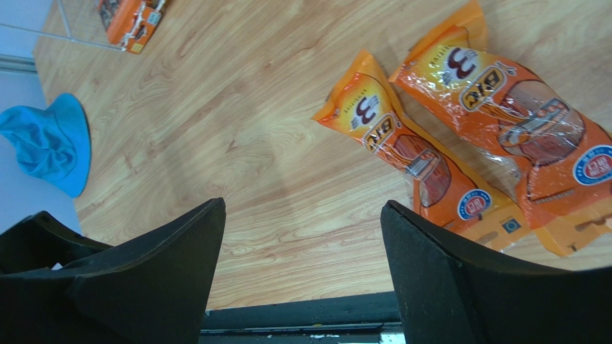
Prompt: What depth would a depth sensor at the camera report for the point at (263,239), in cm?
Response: 37.8 cm.

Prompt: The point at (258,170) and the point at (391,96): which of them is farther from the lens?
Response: The point at (258,170) is deeper.

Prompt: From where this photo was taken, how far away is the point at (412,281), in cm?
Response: That's 10.5 cm.

